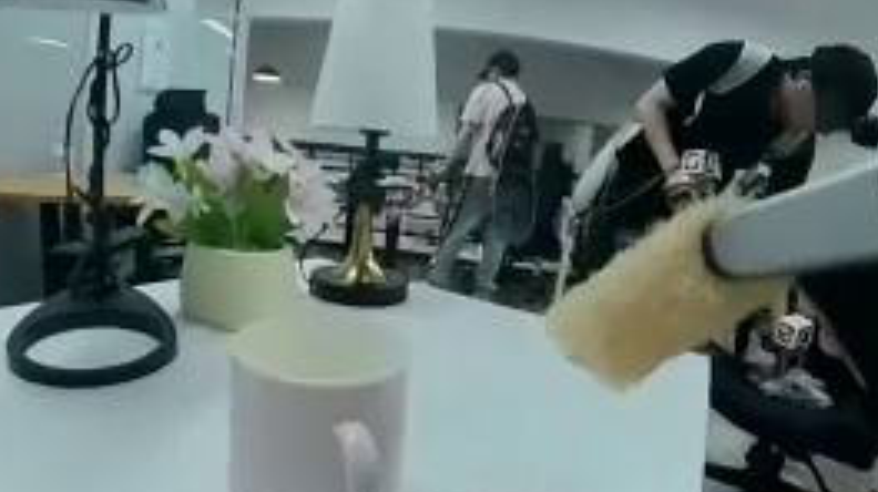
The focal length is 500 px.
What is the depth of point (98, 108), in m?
0.436
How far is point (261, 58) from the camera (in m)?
4.443
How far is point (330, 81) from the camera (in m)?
0.569
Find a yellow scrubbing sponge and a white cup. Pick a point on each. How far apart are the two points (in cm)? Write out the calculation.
Yellow scrubbing sponge: at (656, 300), depth ≈ 18.4 cm
White cup: at (314, 370), depth ≈ 18.8 cm
Gap across the image ≈ 13.7 cm
Depth gap = 18.8 - 18.4 = 0.4 cm
Total distance = sqrt(gap across the image^2 + depth gap^2) = sqrt(13.7^2 + 0.4^2) = 13.7 cm
